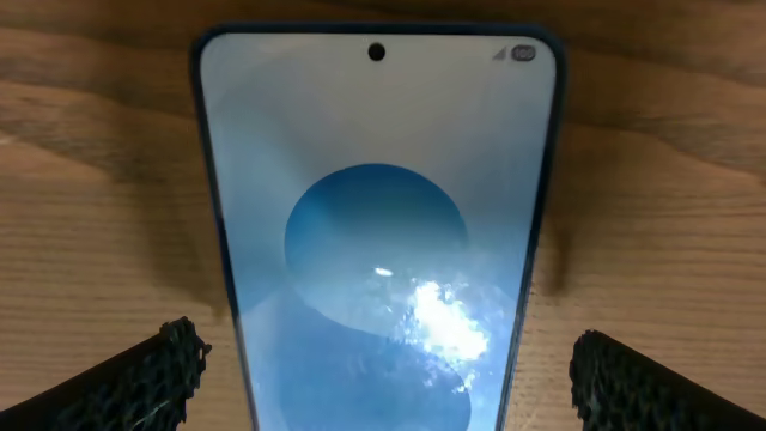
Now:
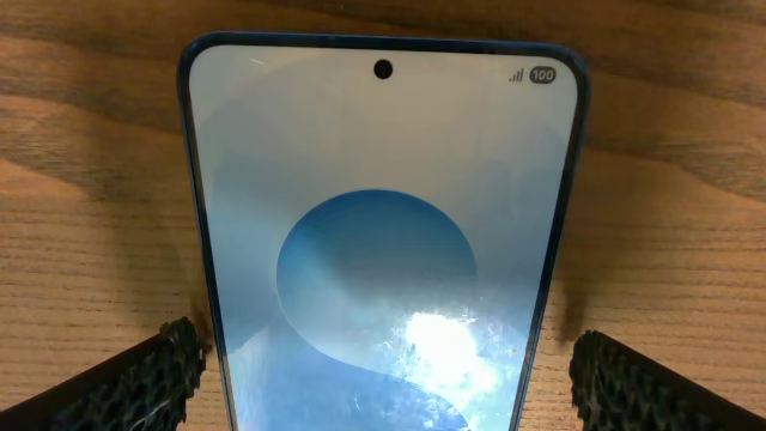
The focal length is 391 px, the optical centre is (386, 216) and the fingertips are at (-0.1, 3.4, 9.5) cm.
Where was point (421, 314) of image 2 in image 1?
[418, 280]
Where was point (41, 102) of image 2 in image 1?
[65, 91]
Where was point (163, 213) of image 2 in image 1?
[179, 192]
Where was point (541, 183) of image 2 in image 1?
[524, 158]
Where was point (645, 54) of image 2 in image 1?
[620, 31]
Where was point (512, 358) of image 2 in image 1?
[504, 320]
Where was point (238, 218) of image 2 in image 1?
[249, 193]
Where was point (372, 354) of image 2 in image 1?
[374, 318]
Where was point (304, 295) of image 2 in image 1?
[310, 263]
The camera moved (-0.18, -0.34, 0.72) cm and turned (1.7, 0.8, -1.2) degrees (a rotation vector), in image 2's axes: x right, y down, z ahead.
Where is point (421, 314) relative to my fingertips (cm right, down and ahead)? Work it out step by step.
Same point in image 1: (418, 280)
Lens distortion: small
With the camera's turn undone = (418, 280) rotated by (-1.7, -0.8, 1.2) degrees = (411, 293)
Disparity in y = 293 - 314 = -21 px
Pixels from centre = 293 - 216 = 77 px
Depth = (focal length × move down - pixels from centre × move ahead) / disparity = (391 × (-0.34) - 77 × 0.72) / (-21) = (-132.94 - 55.44) / (-21) = -188.38 / (-21) = 9.0 cm
Right of the camera = (x - centre x) × depth / focal length = (421 - 386) × 9.0 / 391 = 0.8 cm
Down from the camera = (y - centre y) × depth / focal length = (314 - 216) × 9.0 / 391 = 2.3 cm
Offset = (right, down, depth) - fingertips = (0.8, 2.3, 9.0) - (-0.1, 3.4, 9.5) = (0.9, -1.1, -0.5) cm
Between the fingers? maybe
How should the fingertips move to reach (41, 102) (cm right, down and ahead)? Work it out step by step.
Same point in image 1: (65, 91)
Lens distortion: small
With the camera's turn undone = (65, 91) rotated by (-1.7, -0.8, 1.2) degrees = (61, 96)
Disparity in x = 61 - 41 = 20 px
Pixels from centre = 61 - 386 = -325 px
Depth = (focal length × move right - pixels from centre × move ahead) / disparity = (391 × (-0.18) - (-325) × 0.72) / 20 = (-70.38 - (-234)) / 20 = 163.62 / 20 = 8.2 cm
Right of the camera ≈ -7.4 cm
Down from the camera ≈ -2.4 cm
Offset = (right, down, depth) - fingertips = (-7.4, -2.4, 8.2) - (-0.1, 3.4, 9.5) = (-7.3, -5.8, -1.3) cm
Between the fingers? no
